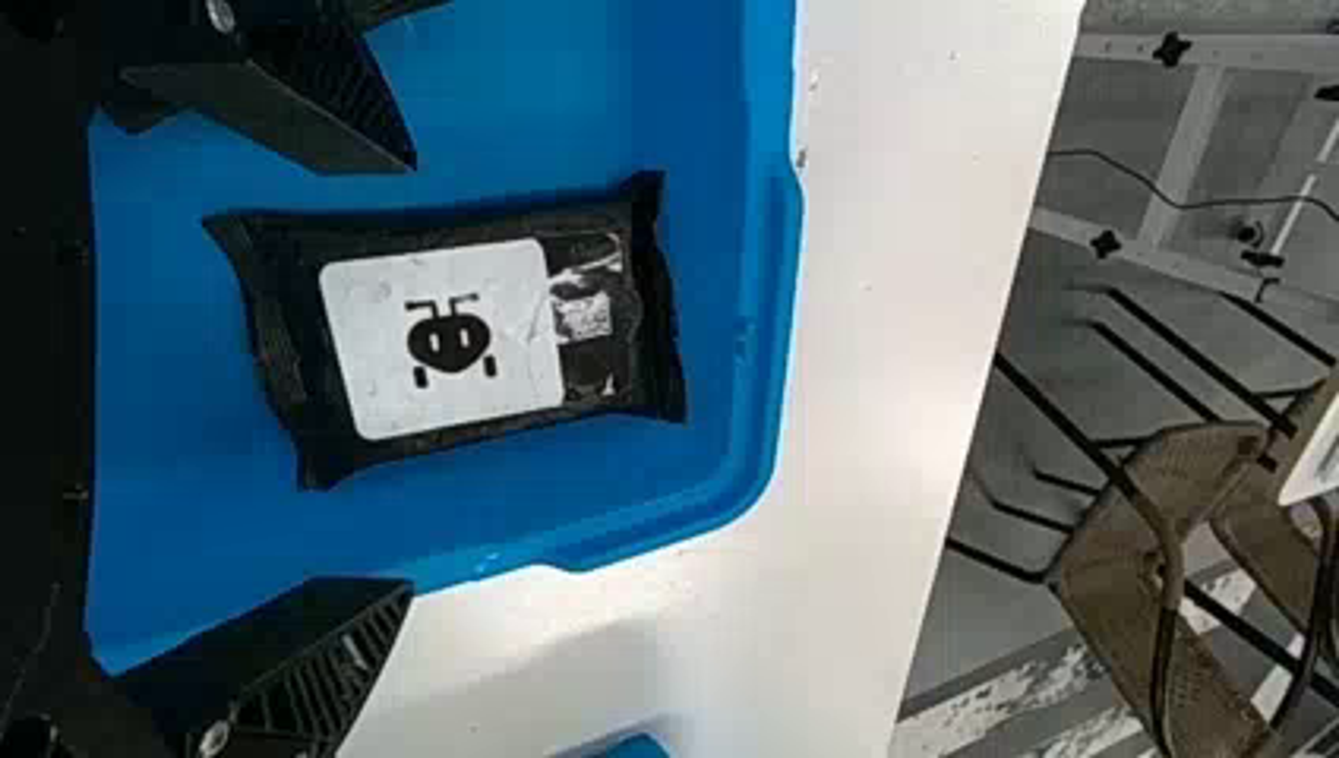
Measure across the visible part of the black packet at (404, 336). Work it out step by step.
Actual span ≈ 13.5 cm
Edge pixels: (253, 353), (670, 308)
Span in pixels = √((670 − 253)² + (353 − 308)²) = 419 px
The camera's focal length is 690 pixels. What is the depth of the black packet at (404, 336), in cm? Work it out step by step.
Depth = focal length × actual span ÷ span in pixels = 690 × 13.5 ÷ 419 = 22.2 cm
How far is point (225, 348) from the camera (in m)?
0.22
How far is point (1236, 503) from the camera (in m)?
1.56
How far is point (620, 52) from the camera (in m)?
0.22
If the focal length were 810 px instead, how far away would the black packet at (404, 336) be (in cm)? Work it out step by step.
Depth = focal length × actual span ÷ span in pixels = 810 × 13.5 ÷ 419 = 26.1 cm
